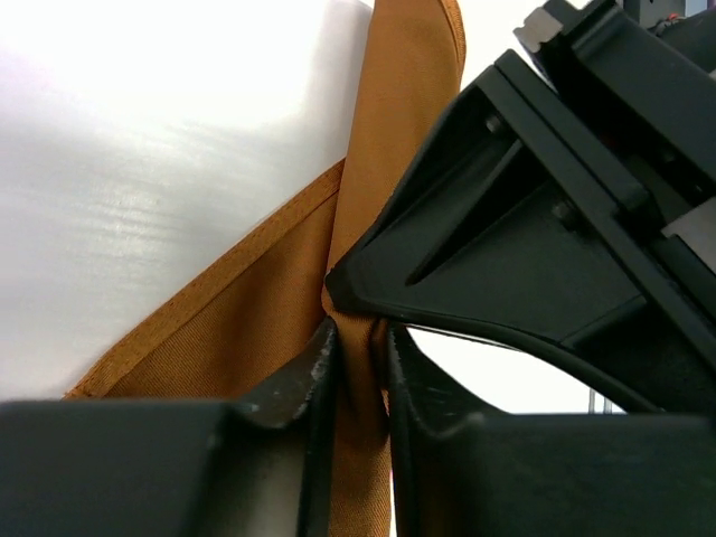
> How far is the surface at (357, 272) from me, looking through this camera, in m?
0.135 metres
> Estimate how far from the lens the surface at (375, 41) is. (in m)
0.155 metres
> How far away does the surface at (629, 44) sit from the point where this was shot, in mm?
79 millimetres
